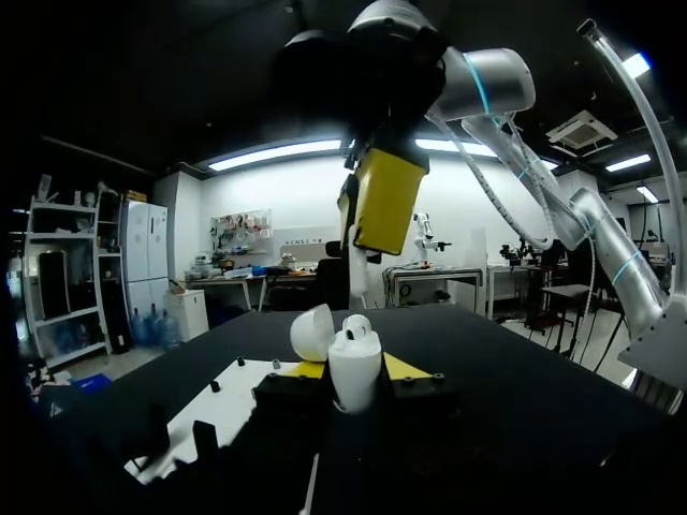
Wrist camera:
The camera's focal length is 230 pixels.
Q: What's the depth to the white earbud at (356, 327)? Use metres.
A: 0.111
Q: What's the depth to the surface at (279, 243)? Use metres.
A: 3.120
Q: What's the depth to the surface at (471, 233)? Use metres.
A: 2.817
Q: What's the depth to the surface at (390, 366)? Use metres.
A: 0.094
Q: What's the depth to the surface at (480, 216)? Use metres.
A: 3.005
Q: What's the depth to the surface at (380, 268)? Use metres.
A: 3.027
